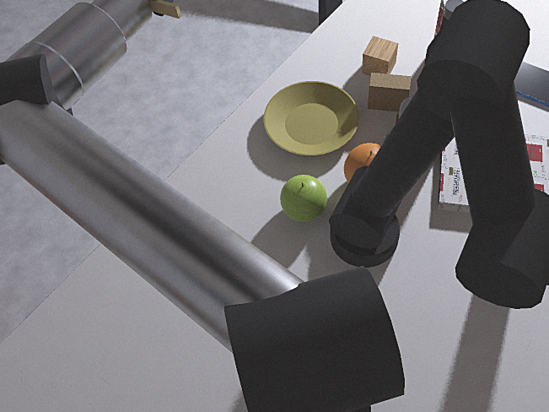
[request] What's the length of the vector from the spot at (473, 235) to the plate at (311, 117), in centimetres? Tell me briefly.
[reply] Best guess: 56.8 cm.
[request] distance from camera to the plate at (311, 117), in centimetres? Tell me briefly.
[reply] Maybe 108.4 cm.
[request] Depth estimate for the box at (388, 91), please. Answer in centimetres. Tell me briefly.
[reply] 104.1 cm or so.
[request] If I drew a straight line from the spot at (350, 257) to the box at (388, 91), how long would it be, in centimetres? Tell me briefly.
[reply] Best guess: 31.3 cm.
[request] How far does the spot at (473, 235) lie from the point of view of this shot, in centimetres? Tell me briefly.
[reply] The spot at (473, 235) sits about 56.0 cm away.
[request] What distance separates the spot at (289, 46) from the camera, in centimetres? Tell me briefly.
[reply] 244.5 cm, roughly.
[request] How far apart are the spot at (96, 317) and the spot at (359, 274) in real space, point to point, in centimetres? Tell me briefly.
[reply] Around 59.6 cm, point to point.
